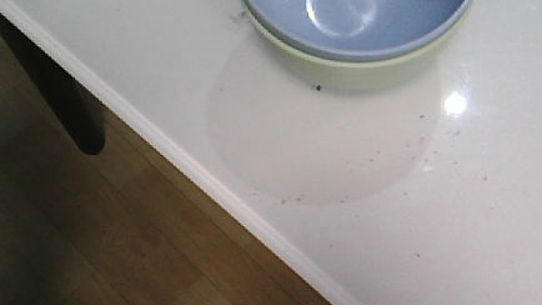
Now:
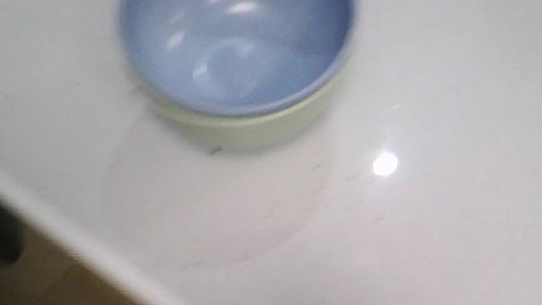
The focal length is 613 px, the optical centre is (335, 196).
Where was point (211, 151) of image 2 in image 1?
[314, 88]
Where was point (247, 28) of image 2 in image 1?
out of view
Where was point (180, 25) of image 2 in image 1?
out of view
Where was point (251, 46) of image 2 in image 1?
out of view
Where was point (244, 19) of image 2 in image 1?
out of view
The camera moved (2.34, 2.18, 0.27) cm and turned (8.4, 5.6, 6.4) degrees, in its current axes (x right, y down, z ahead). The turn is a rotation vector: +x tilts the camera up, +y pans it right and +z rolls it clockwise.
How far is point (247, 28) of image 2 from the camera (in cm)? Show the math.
Match in image 1: out of view, so can't triangulate
Depth by eye ≈ 40.7 cm
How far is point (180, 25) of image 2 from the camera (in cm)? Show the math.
Match in image 1: out of view, so can't triangulate
Depth by eye ≈ 39.4 cm
